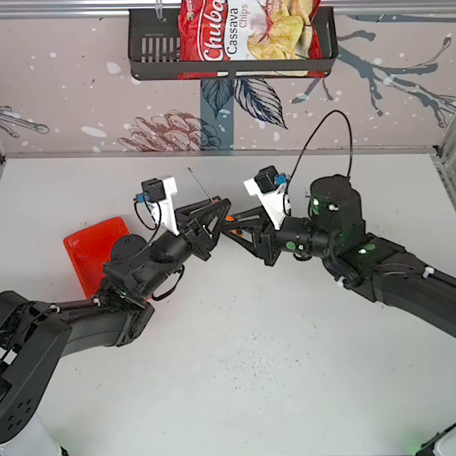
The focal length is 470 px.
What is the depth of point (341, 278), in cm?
65.0
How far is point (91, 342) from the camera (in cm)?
60.6
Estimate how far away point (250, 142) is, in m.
1.250
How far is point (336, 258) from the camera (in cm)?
65.9
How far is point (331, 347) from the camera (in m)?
0.901
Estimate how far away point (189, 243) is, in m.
0.740
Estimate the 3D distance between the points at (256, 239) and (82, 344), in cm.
30.5
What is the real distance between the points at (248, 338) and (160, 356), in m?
0.172
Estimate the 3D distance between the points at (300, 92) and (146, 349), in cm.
69.5
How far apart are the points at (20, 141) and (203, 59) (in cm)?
59.7
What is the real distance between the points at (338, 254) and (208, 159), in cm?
65.6
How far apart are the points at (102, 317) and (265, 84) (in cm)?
73.5
